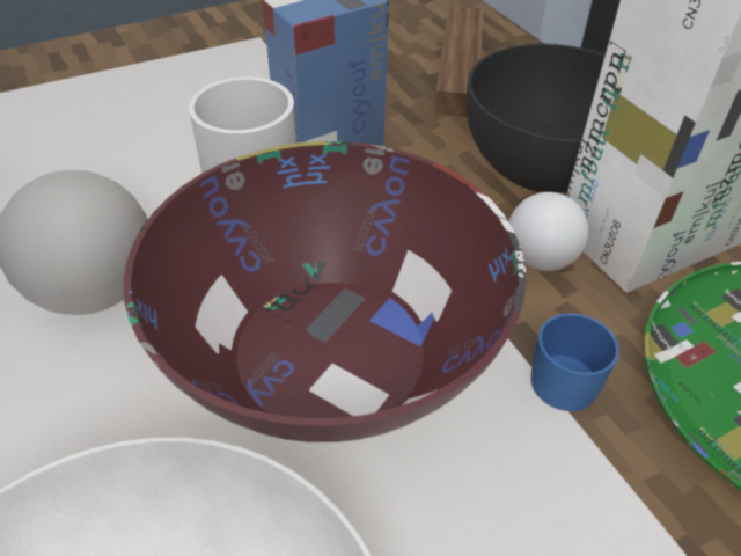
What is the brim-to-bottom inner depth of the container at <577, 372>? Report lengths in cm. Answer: 3 cm
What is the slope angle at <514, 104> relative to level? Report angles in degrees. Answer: 58°
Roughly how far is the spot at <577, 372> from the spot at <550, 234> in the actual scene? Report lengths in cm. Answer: 8 cm
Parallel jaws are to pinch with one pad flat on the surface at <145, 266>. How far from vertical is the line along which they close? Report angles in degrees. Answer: 75°
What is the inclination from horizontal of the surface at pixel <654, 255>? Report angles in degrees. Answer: 90°
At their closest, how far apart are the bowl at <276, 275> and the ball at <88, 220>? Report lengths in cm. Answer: 2 cm
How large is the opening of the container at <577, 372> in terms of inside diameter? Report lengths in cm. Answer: 3 cm
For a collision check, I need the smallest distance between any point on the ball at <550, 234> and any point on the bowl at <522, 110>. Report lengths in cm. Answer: 2 cm
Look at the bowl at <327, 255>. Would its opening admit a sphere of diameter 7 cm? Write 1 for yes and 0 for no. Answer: 1
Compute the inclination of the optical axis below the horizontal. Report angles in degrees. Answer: 46°
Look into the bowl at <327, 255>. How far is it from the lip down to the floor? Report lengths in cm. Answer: 6 cm
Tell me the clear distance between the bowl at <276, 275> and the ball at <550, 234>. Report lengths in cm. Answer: 4 cm
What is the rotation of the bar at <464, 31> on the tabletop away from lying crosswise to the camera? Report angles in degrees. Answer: 82°
